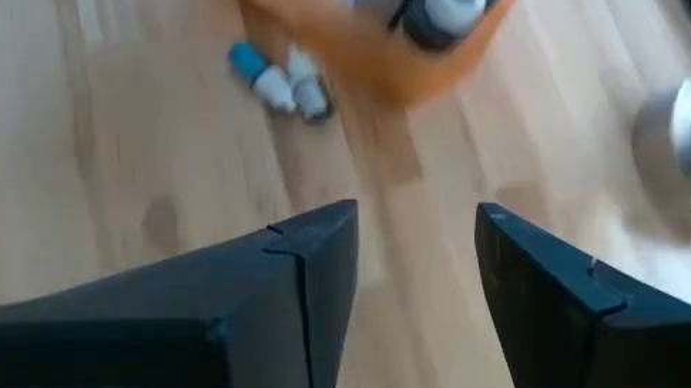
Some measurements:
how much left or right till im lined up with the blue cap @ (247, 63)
About 9 centimetres left, I think.
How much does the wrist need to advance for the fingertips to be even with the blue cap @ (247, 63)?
Looks like 17 centimetres.
